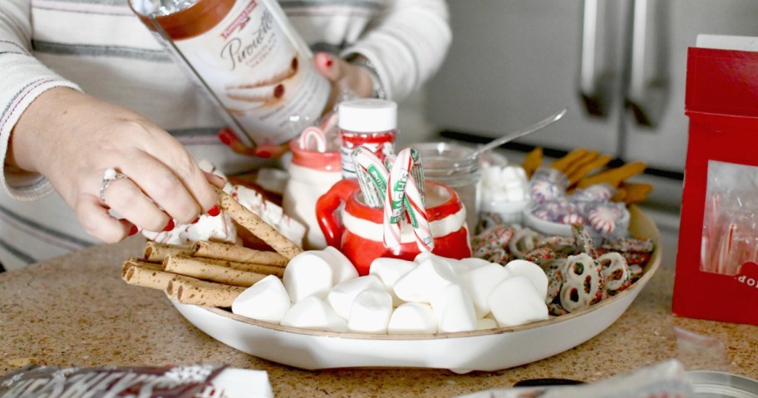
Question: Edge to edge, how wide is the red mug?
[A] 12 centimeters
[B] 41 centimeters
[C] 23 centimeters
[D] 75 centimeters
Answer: A

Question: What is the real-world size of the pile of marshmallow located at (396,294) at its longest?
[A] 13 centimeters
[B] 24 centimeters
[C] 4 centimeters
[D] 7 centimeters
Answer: B

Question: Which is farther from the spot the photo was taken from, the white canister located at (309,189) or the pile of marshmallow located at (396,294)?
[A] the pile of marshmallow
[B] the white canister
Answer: B

